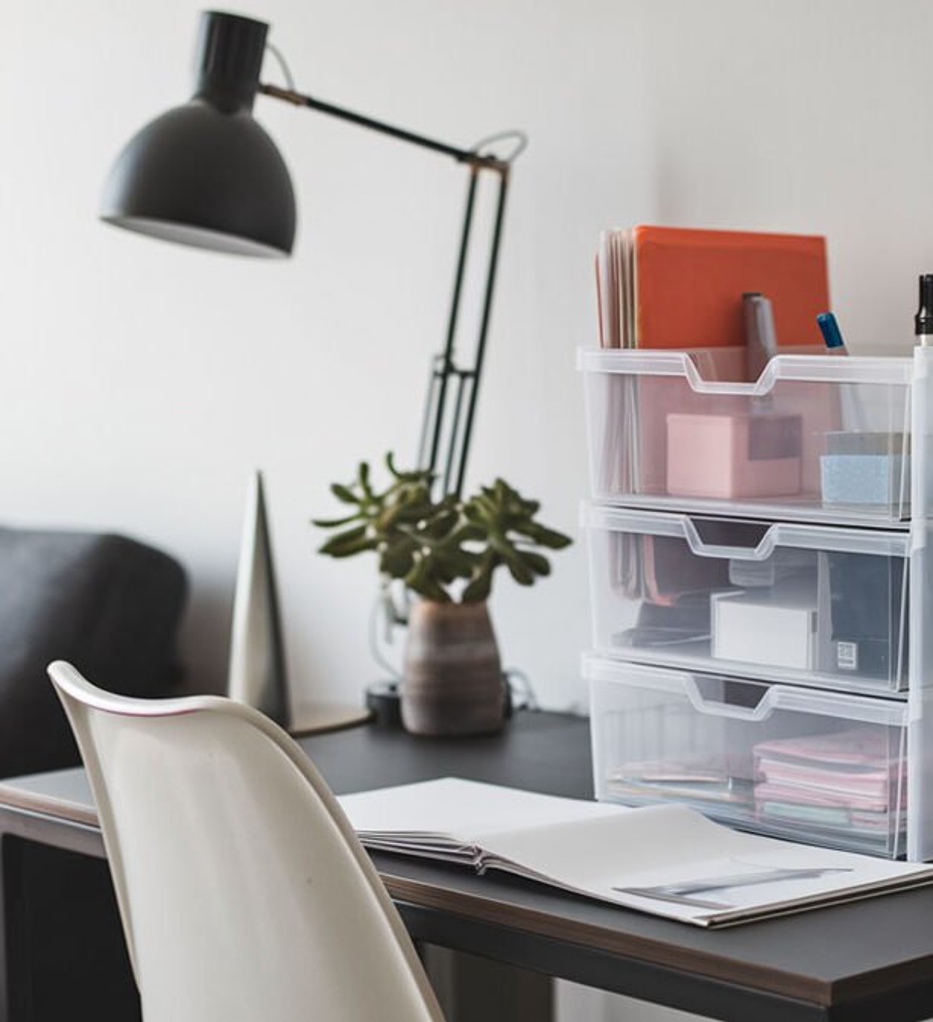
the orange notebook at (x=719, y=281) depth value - 209.9 cm.
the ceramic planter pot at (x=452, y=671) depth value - 238.7 cm.
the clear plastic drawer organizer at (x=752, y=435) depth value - 197.9 cm.
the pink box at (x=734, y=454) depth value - 198.0 cm.
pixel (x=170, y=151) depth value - 233.8 cm.
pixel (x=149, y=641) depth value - 278.8 cm.
